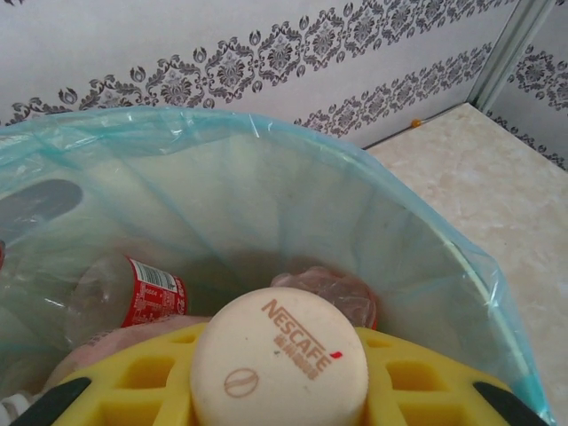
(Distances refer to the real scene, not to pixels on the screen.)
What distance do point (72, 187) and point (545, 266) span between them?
0.55 m

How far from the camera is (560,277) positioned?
452 millimetres

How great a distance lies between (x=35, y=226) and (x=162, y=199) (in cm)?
6.9

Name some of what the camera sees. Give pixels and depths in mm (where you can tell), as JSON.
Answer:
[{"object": "crumpled pink bottle", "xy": [324, 287], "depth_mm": 201}, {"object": "Nescafe bottle", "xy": [280, 359], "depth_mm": 60}, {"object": "thin bag liner", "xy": [267, 177], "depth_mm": 187}, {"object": "red-label bottle", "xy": [152, 294]}]

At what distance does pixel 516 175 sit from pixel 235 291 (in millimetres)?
511

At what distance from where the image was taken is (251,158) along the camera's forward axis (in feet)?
0.59

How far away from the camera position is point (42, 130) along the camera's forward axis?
162 mm

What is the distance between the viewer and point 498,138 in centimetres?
60.2

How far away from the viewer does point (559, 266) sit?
1.511 ft

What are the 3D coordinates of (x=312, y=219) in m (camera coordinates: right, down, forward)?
(0.020, 0.002, 0.197)

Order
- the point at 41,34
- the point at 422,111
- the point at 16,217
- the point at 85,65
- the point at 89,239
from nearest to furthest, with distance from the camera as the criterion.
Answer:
1. the point at 16,217
2. the point at 89,239
3. the point at 41,34
4. the point at 85,65
5. the point at 422,111

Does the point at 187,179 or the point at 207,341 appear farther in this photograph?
the point at 187,179

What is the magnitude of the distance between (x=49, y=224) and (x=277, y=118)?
306 mm

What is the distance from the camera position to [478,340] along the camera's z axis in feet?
0.39

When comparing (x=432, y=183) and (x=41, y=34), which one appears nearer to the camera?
(x=41, y=34)

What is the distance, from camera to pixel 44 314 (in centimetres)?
21.1

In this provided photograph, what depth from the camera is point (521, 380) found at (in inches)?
4.14

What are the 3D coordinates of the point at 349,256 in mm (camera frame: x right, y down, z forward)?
(40, 22, 196)
